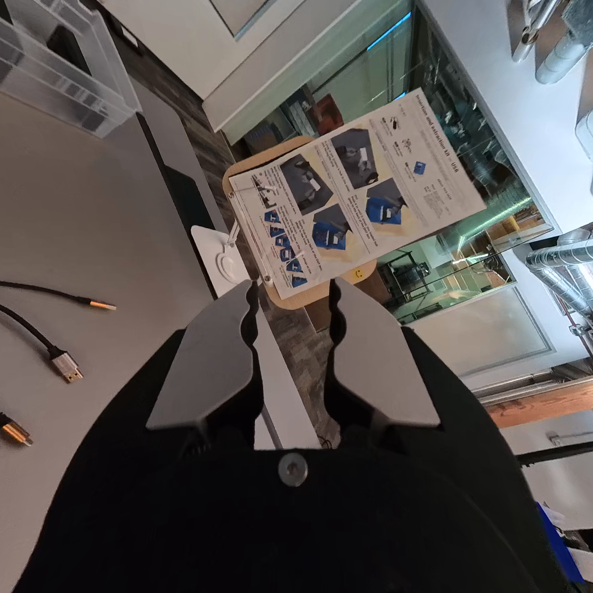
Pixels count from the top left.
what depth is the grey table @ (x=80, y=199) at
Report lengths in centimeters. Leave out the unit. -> 37.8
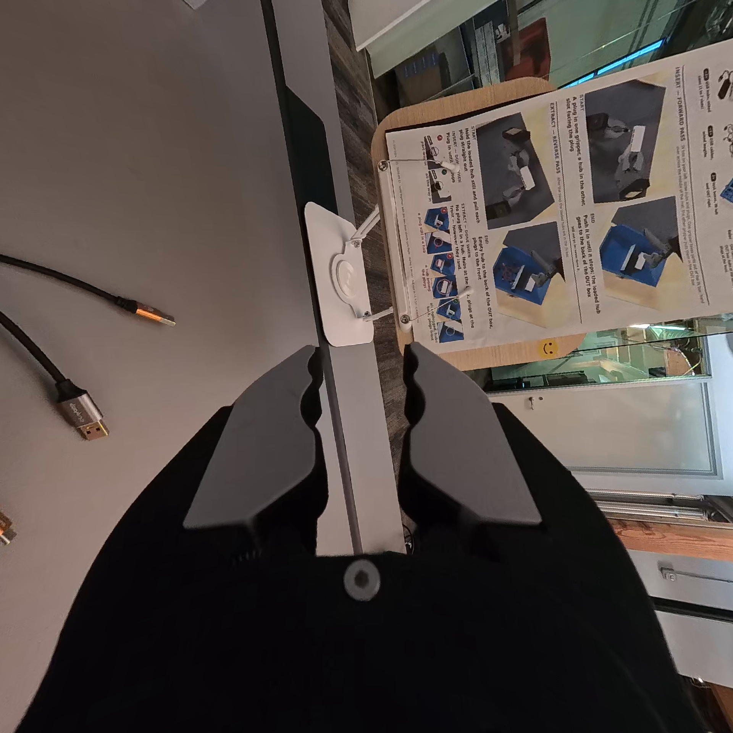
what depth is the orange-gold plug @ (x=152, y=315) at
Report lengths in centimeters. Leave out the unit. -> 24.9
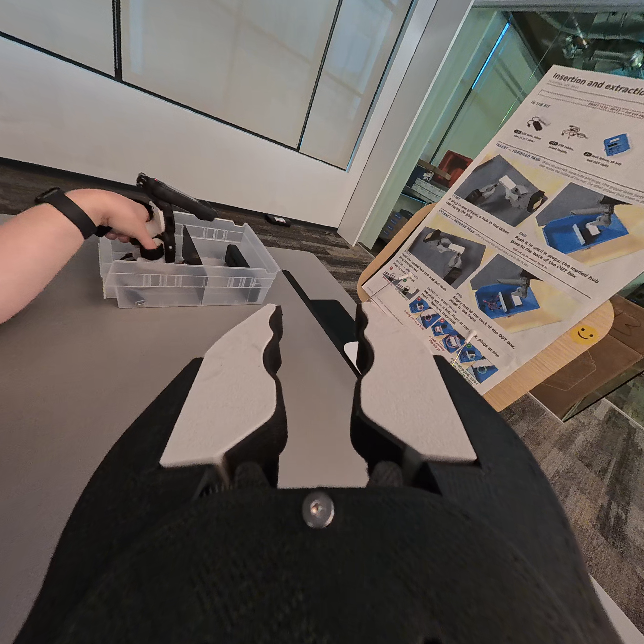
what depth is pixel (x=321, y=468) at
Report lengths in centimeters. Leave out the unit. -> 38.5
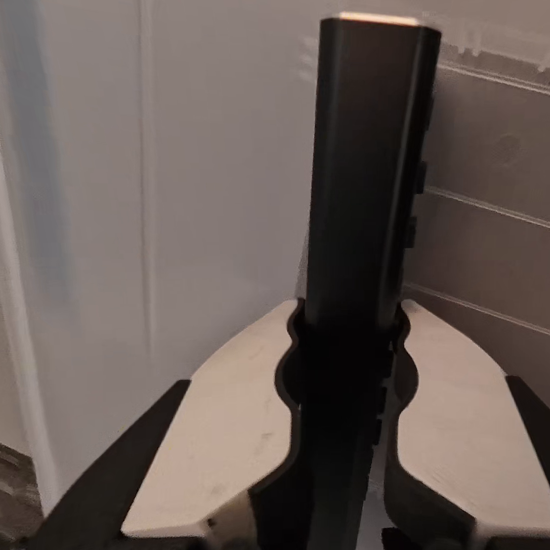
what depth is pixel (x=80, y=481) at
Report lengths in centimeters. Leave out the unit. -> 7.3
